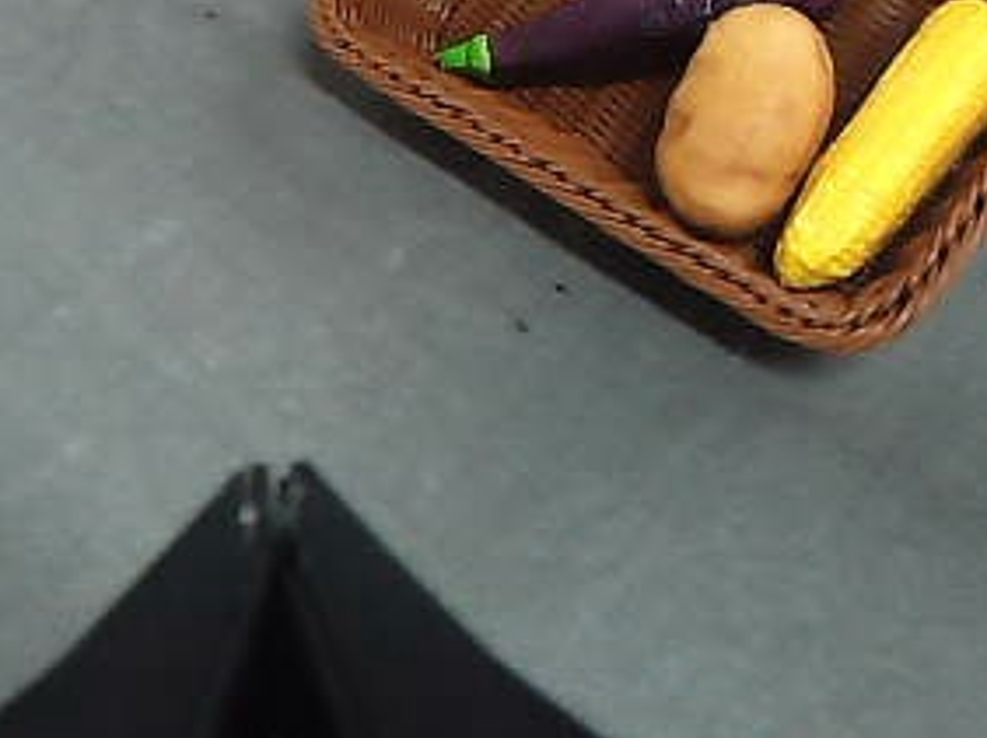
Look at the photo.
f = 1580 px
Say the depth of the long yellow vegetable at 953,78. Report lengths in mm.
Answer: 589 mm
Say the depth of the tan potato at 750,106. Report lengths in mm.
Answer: 589 mm
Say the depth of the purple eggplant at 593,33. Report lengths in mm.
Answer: 657 mm
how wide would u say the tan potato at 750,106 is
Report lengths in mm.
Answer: 55 mm
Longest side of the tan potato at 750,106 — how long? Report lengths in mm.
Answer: 94 mm
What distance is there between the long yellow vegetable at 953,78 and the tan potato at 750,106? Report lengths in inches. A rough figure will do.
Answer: 3 in
